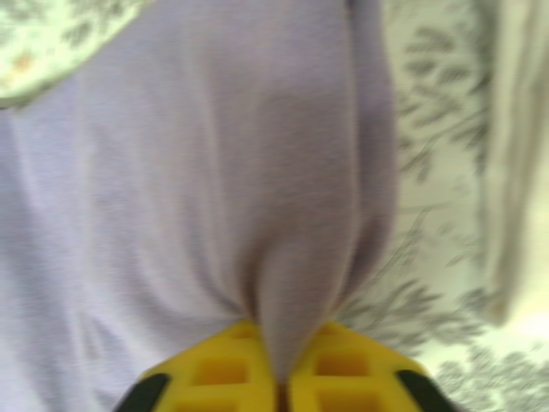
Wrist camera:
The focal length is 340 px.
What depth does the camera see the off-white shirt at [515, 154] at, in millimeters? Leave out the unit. 149
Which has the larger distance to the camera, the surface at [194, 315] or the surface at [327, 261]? surface at [194, 315]
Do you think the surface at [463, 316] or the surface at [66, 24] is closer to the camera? surface at [463, 316]
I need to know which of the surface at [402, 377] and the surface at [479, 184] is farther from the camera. surface at [479, 184]
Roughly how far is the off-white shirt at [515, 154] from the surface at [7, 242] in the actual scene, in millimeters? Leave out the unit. 263
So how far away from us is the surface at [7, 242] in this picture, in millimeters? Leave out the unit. 184
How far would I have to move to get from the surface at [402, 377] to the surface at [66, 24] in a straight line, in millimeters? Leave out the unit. 235
